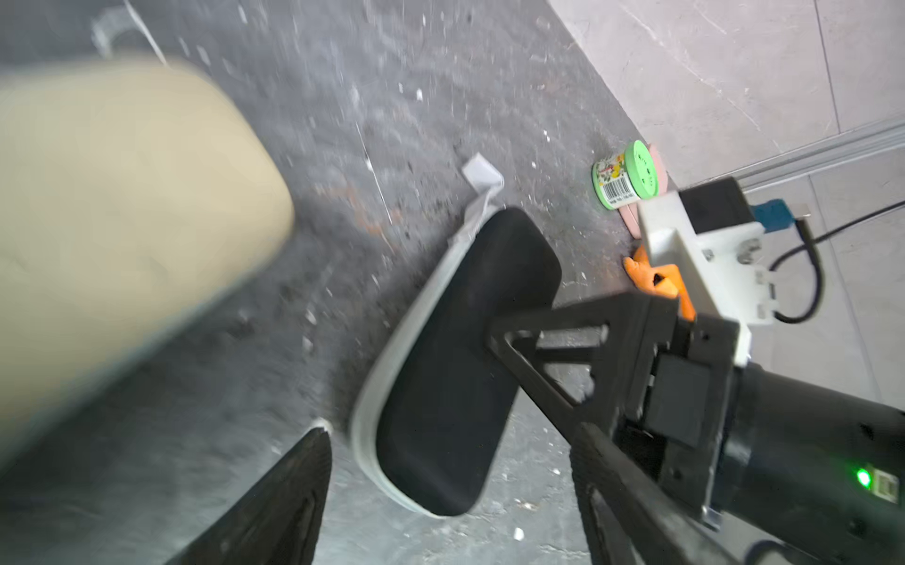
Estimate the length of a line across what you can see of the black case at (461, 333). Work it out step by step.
Real span ≈ 16.8 cm
Opposite edges: (398, 503), (509, 207)
Span in pixels = sqrt((509 - 398)^2 + (503 - 207)^2) = 316 px
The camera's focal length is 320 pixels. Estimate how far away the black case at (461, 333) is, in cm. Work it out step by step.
Depth = focal length * real span / span in pixels = 320 * 16.8 / 316 = 17.0 cm
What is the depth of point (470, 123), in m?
0.271
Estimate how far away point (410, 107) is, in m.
0.232
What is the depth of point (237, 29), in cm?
16.5
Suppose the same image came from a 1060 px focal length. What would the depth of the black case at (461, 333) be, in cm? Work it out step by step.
Depth = focal length * real span / span in pixels = 1060 * 16.8 / 316 = 56.4 cm
